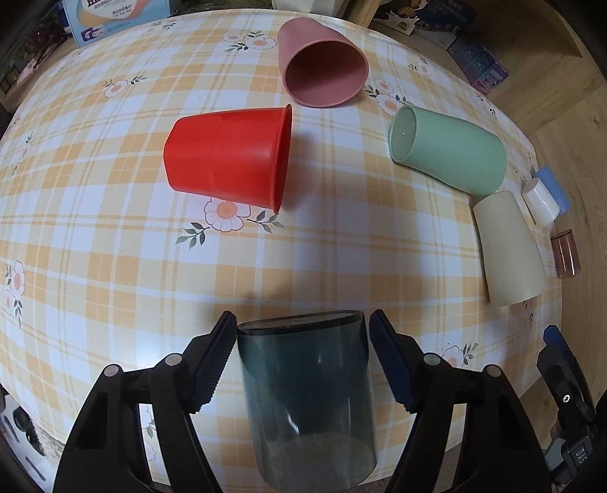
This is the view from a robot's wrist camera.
farthest of pixel <459, 122> and pixel <253, 116>: pixel <459, 122>
farthest of pixel <272, 449> and pixel <233, 58>: pixel <233, 58>
farthest of pixel <343, 140> and pixel <307, 419>: pixel <343, 140>
pixel <293, 393> range from camera: 8.0 centimeters
pixel <233, 58> / pixel <459, 122> distance: 23.4 centimeters
real distance pixel <272, 449> to pixel <293, 393>: 3.4 centimeters
point-to-point distance pixel <343, 140>–pixel <307, 419>: 19.5 centimeters
